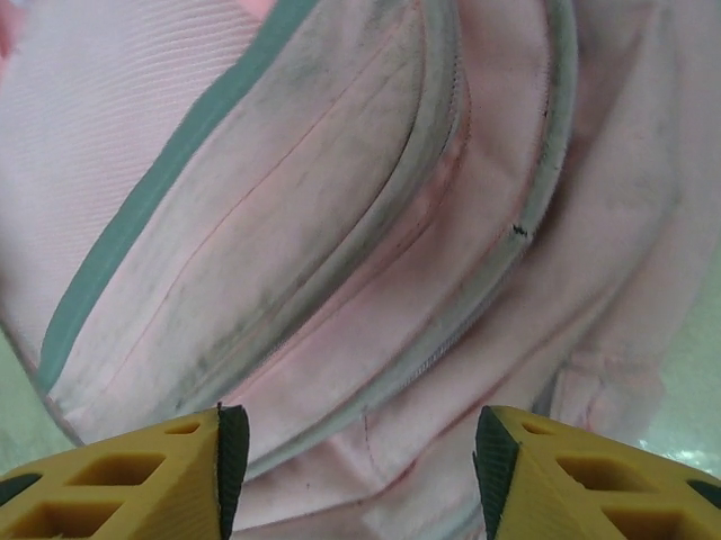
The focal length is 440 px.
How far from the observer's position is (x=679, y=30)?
13.8 cm

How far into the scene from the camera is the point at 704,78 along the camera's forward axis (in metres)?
0.14

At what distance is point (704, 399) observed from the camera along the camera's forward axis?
0.15 meters

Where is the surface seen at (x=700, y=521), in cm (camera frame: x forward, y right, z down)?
(5.4, 4.2, 3.1)

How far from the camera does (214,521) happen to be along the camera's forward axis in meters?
0.07

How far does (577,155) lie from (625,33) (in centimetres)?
4.1

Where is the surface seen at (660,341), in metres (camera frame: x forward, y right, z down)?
(0.153, 0.105, 0.026)

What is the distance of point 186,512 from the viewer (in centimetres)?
6.4

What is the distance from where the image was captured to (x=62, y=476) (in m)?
0.06

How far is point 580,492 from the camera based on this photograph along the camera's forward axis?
61 mm

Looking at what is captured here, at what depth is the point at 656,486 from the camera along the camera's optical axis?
2.42 inches

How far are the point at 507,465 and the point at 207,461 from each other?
5.1 centimetres

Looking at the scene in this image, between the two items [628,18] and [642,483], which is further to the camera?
[628,18]

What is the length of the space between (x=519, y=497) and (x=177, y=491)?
0.05 meters

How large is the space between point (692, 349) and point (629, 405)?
0.03 metres

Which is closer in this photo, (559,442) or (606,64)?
(559,442)
